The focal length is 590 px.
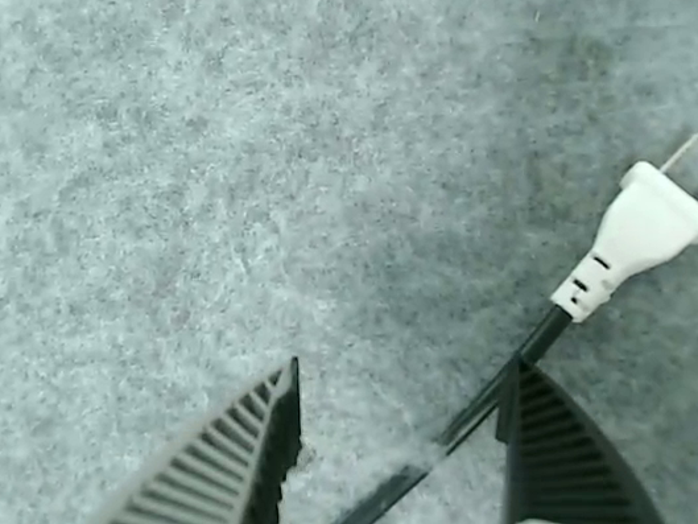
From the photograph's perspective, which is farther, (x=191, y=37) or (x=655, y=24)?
(x=191, y=37)

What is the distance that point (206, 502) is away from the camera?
84 mm

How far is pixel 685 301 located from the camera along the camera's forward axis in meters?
0.146

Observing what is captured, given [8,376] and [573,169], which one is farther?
[8,376]

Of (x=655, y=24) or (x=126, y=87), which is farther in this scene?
(x=126, y=87)

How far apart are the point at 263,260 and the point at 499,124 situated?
7.4cm

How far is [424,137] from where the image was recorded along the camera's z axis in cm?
16.3

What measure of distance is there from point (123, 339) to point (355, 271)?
0.071 meters

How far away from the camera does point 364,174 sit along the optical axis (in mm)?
165

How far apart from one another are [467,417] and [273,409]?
0.214 ft

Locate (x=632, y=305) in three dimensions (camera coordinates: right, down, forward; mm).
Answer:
(71, 11, 148)

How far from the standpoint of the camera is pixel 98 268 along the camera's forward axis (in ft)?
0.584

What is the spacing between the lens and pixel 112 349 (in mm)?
174

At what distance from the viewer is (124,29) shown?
18.5cm

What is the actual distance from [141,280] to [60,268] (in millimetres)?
27

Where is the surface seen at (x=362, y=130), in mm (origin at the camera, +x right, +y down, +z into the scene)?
(4, -37, 167)

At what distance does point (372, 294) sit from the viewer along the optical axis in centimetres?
16.1
